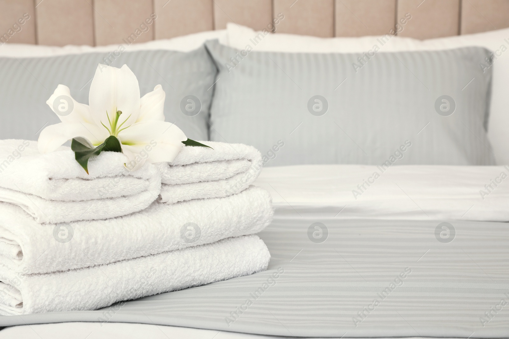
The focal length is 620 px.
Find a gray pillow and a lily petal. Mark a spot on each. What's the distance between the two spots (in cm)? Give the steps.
Gray pillow: pixel (354, 105), depth ≈ 151.0 cm
Lily petal: pixel (68, 133), depth ≈ 75.2 cm
Offset in the image plane ≈ 48.2 cm
Depth offset = 151.0 - 75.2 = 75.8 cm
Distance = sqrt(offset in the image plane^2 + depth offset^2) = sqrt(48.2^2 + 75.8^2) = 89.8 cm
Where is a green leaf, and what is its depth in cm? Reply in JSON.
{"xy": [90, 152], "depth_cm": 72.7}
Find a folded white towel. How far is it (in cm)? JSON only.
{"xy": [209, 172], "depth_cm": 83.6}
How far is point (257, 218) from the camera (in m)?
0.877
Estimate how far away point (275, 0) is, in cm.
193.7
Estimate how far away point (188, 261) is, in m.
0.816
